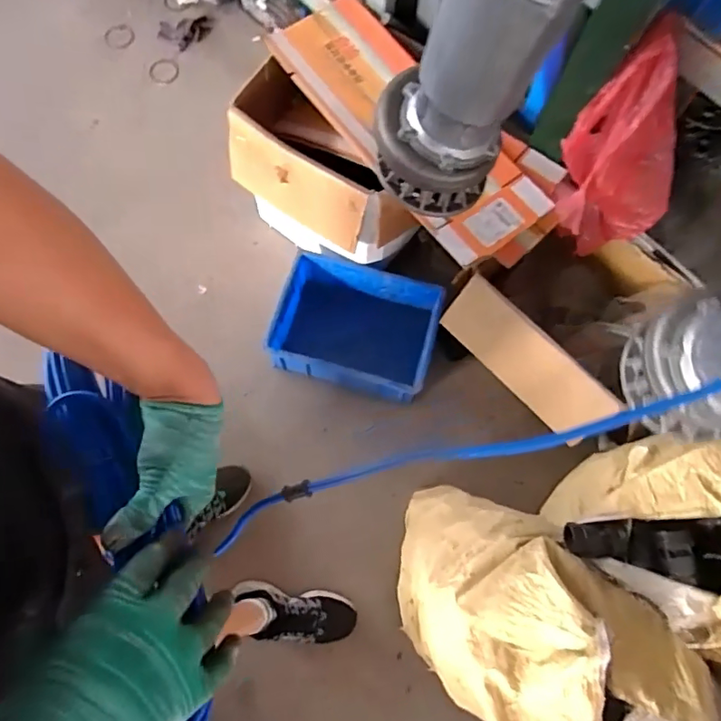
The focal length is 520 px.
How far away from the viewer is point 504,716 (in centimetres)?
79.7

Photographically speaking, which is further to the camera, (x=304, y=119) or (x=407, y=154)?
(x=304, y=119)

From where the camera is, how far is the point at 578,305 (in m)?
1.293

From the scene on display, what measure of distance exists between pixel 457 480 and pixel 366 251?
676mm

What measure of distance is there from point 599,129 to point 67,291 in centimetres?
94.9

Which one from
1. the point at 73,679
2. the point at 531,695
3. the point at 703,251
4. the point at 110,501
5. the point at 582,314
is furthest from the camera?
the point at 582,314

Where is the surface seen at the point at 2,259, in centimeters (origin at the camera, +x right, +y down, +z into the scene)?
(-21.1, -6.0, 30.7)

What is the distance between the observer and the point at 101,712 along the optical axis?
305mm

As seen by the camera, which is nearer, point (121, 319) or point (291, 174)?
point (121, 319)

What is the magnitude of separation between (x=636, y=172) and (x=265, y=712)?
4.920ft

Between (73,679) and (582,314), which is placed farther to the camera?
(582,314)

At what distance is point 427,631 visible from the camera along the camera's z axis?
0.975 meters

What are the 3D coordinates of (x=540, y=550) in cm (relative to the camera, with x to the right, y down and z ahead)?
(30.7, 32.4, 88.2)

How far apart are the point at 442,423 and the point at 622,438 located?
43.2 centimetres

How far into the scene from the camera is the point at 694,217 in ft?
3.763

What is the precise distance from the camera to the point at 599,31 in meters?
0.879

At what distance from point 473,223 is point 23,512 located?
0.897m

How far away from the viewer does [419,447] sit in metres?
1.400

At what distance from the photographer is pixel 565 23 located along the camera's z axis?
48.6 cm

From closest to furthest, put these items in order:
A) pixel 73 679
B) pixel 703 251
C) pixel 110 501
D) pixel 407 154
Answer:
pixel 73 679 → pixel 110 501 → pixel 407 154 → pixel 703 251

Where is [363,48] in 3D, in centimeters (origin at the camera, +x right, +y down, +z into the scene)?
(0.7, -69.1, 116.6)

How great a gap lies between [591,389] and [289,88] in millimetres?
957

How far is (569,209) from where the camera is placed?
1018 millimetres
